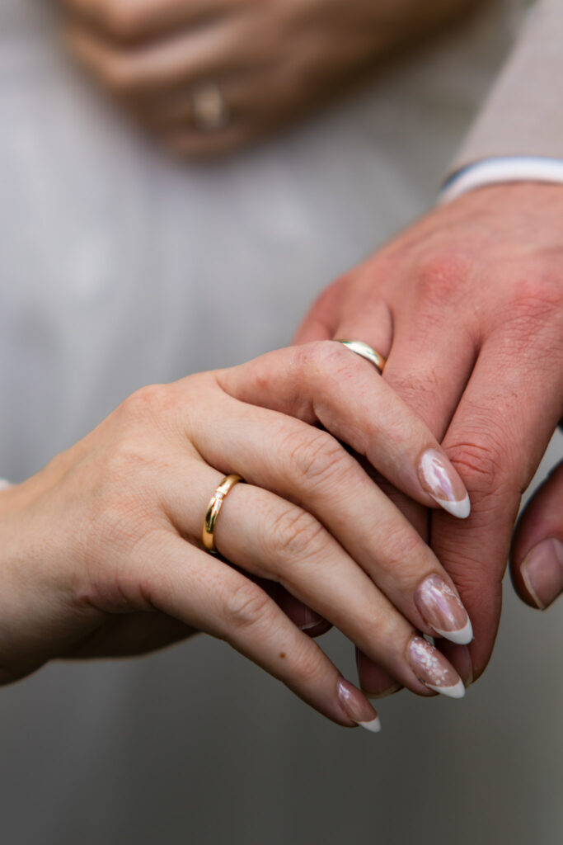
**Question:** What's the z-distance of the spot at (549, 154) from the camera in cm?
**Answer:** 32.9 cm

**Question:** Please tell me the depth of the spot at (66, 502) as seen from the camera. In cm, please.
**Answer:** 27.0 cm

**Question:** How far off is the spot at (415, 484) from the gold wedding ring at pixel (216, 509) in cm?
**Answer:** 4.5 cm

**Question:** Work out how far the spot at (467, 338) is from the spot at (66, 502). In cm, please.
**Answer:** 10.7 cm

**Question:** depth of the spot at (415, 484)
In cm, please.
**Answer:** 25.4 cm

**Question:** The gold wedding ring at pixel (216, 509) is how far from the camera in cm?
**Answer:** 25.6 cm

**Question:** Say whether the spot at (467, 338) is located less than 40 cm from the camera that shot this.
**Answer:** Yes

